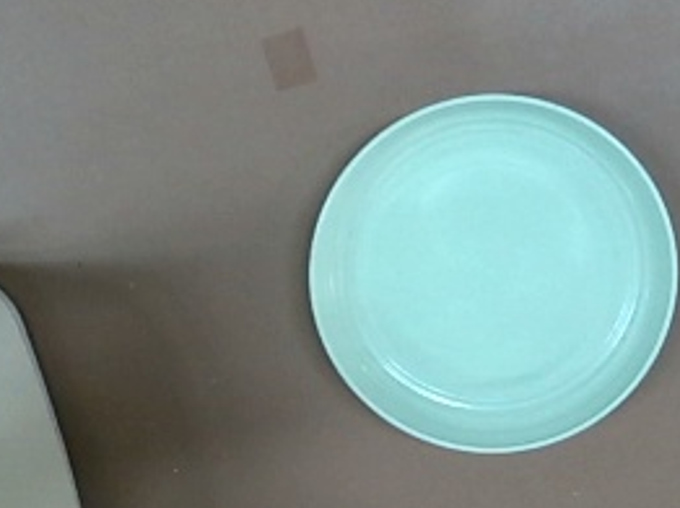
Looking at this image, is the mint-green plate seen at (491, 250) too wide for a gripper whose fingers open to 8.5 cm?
Yep
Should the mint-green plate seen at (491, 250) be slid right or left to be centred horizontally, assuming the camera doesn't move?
Left
